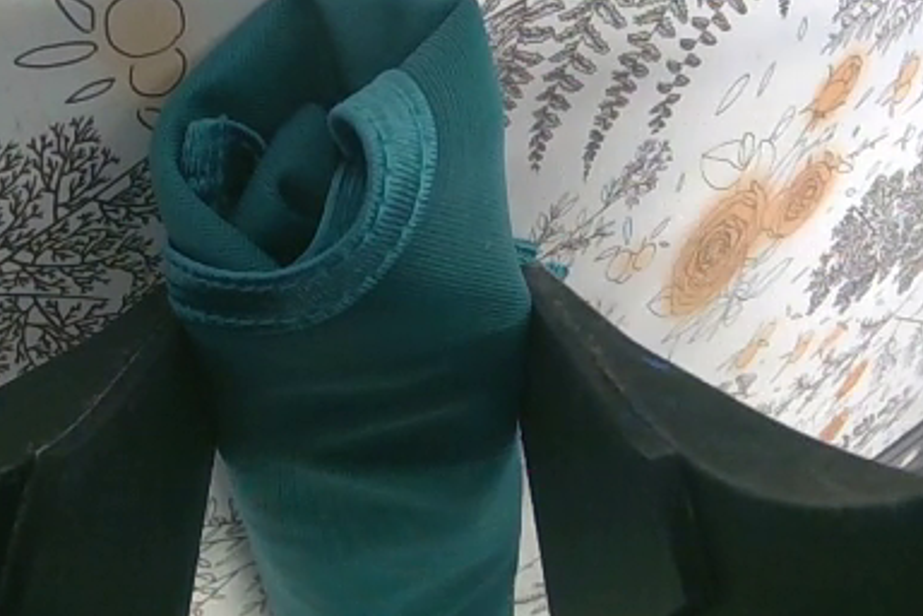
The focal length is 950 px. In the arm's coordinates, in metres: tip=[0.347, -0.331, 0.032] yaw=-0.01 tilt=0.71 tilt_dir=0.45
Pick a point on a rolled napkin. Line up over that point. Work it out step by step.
Rolled napkin: pixel (344, 306)
Where the gripper would land: (364, 283)
Gap right in the image ≈ -0.018 m
Gap up in the image ≈ 0.019 m, after correcting for the viewing angle (in raw pixels, the point is below the landing spot)
Image right, in the arm's axes = (cos(yaw), sin(yaw)) = (cos(-0.01), sin(-0.01)) = (1.000, -0.010)
Image up, in the arm's axes = (-sin(yaw), cos(yaw)) = (0.010, 1.000)
Move = gap right × image right + gap up × image up = -0.018 × (1.000, -0.010) + 0.019 × (0.010, 1.000) = (-0.018, 0.019) m
New position = tip + move = (0.347, -0.331) + (-0.018, 0.019) = (0.329, -0.312) m
Length of the move = √((-0.018)² + 0.019²) = 0.026 m
Lined up to begin with (within 0.02 m)? 0.026 ≥ 0.02, so no
